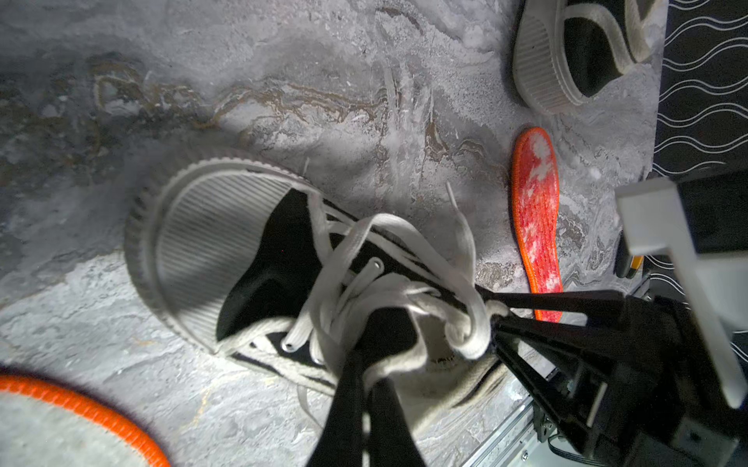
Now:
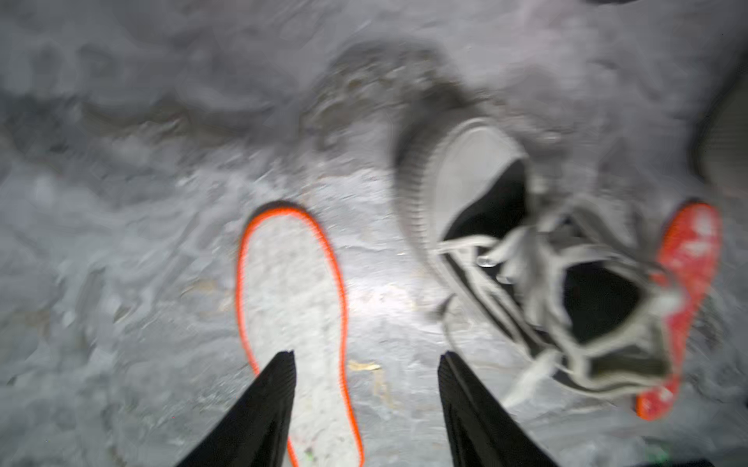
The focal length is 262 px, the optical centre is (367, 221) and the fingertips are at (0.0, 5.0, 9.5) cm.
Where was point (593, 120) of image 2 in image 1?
[401, 80]
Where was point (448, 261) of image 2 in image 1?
[244, 360]
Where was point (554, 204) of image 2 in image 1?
[346, 244]
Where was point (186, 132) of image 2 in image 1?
out of view
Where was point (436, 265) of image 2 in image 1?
[240, 360]
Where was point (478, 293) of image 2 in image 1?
[300, 381]
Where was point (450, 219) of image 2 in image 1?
[222, 308]
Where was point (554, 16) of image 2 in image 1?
out of view
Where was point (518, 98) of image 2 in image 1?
[292, 84]
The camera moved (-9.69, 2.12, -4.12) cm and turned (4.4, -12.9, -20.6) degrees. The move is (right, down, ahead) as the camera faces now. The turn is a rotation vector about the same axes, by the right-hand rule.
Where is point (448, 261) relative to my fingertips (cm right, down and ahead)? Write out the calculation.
Same point in image 1: (244, 360)
Lens distortion: small
Corrected for the turn = (244, 360) rotated by (-4.4, 12.9, 20.6) degrees = (265, 332)
Shift in x = 265 - 448 = -183 px
Pixels from centre = 265 - 367 = -102 px
Depth = (focal length * move right - pixels from centre * move ahead) / shift = (262 * (-9.69) - (-102) * (-4.12)) / (-183) = (-2538.78 - 420.24) / (-183) = -2959.02 / (-183) = 16.2 cm
Right of the camera: about 5.0 cm
Down from the camera: about 2.3 cm
Offset = (right, down, depth) - fingertips = (5.0, 2.3, 16.2) - (0.0, 5.0, 9.5) = (5.0, -2.7, 6.7) cm
Between the fingers? no
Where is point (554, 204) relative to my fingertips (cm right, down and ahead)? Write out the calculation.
Same point in image 1: (346, 244)
Lens distortion: small
Corrected for the turn = (346, 244) rotated by (-4.4, 12.9, 20.6) degrees = (394, 266)
Shift in x = 394 - 554 = -160 px
Pixels from centre = 394 - 367 = 27 px
Depth = (focal length * move right - pixels from centre * move ahead) / shift = (262 * (-9.69) - 27 * (-4.12)) / (-160) = (-2538.78 - (-111.24)) / (-160) = -2427.54 / (-160) = 15.2 cm
Right of the camera = (x - centre x) * depth / focal length = (554 - 367) * 15.2 / 262 = 10.8 cm
Down from the camera = (y - centre y) * depth / focal length = (204 - 221) * 15.2 / 262 = -1.0 cm
Offset = (right, down, depth) - fingertips = (10.8, -1.0, 15.2) - (0.0, 5.0, 9.5) = (10.8, -6.0, 5.7) cm
Between the fingers? no
